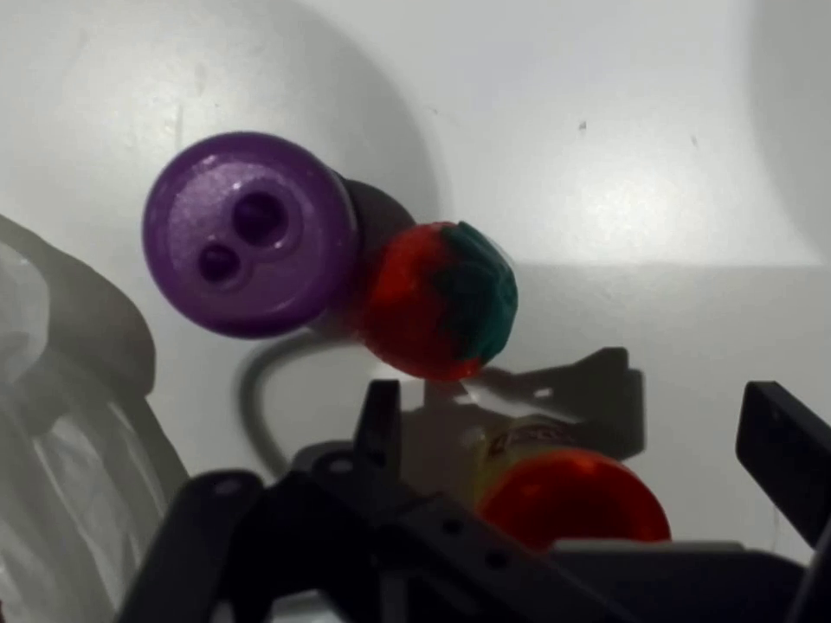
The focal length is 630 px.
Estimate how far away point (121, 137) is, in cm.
18.4
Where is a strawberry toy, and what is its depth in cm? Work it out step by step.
Location: (437, 305)
Edges: (416, 377), (466, 223)
Apparent size = √((466 - 416)² + (377 - 223)²) = 162 px
Physical size ≈ 4.2 cm
Distance = focal length × physical size / apparent size = 630 × 4.2 / 162 = 16.3 cm
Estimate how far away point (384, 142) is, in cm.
19.0
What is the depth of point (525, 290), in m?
0.20
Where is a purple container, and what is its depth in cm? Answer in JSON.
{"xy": [250, 233], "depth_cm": 13.4}
